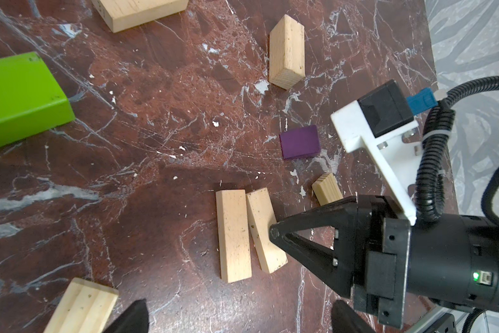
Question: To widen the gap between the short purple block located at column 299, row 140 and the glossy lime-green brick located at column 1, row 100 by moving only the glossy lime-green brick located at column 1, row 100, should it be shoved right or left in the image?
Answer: left

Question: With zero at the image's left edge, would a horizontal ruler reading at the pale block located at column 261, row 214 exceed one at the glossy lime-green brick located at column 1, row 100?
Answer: yes

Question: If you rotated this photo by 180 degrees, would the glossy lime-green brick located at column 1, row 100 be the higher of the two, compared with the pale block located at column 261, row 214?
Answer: no

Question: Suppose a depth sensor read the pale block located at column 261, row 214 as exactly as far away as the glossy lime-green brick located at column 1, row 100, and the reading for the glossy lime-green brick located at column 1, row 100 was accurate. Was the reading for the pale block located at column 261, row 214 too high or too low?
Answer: too low

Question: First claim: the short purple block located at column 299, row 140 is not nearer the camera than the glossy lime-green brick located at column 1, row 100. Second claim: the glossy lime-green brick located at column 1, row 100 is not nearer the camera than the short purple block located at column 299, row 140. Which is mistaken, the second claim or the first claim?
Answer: the second claim

